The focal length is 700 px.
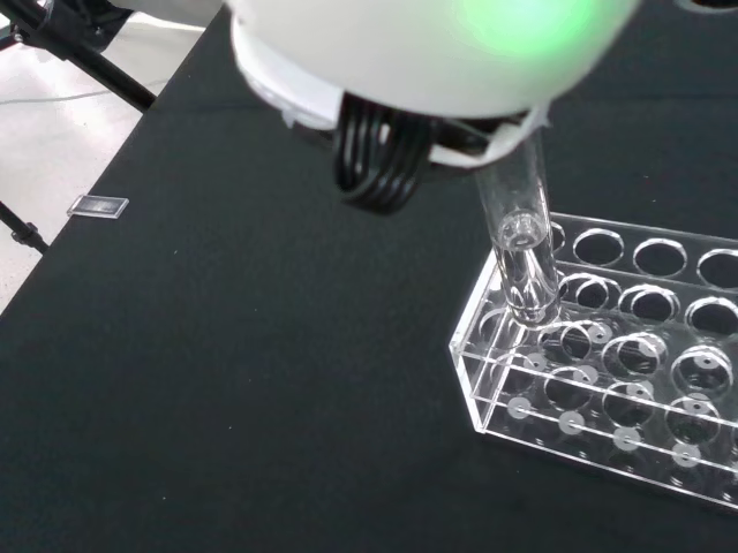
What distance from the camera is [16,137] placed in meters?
1.896

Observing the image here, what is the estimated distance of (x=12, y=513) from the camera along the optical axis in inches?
14.75

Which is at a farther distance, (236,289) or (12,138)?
(12,138)

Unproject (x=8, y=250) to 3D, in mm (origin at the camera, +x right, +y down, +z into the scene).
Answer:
(-818, -61, 1601)

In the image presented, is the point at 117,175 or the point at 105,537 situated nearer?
the point at 105,537

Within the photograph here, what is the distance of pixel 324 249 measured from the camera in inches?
17.03

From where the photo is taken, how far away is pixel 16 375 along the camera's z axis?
436mm

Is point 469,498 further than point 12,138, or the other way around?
point 12,138

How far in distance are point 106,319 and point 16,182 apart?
5.009ft

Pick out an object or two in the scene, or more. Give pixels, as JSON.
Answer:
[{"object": "test tube", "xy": [520, 242]}, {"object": "rack", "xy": [611, 391]}]

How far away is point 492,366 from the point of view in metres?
0.321

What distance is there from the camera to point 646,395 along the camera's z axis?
31.3 centimetres

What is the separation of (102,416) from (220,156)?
8.24 inches

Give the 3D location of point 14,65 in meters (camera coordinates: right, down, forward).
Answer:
(-1.083, -0.646, 2.151)

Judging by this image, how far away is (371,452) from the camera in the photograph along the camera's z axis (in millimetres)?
342

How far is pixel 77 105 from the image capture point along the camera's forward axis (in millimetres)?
1919

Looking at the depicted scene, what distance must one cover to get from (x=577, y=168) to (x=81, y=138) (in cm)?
166.8

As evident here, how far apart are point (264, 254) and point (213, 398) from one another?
0.101 meters
